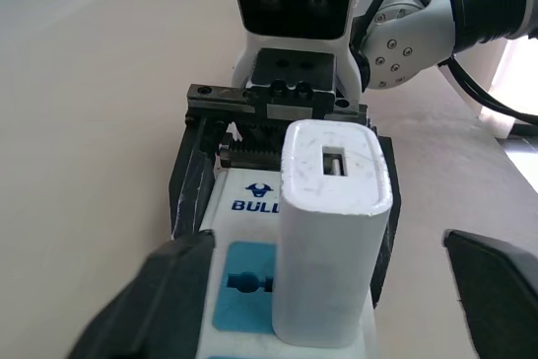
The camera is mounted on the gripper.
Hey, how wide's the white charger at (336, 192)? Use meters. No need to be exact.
about 0.02 m
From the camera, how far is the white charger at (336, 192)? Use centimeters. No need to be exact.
about 9 cm
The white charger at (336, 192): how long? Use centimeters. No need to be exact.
about 6 cm
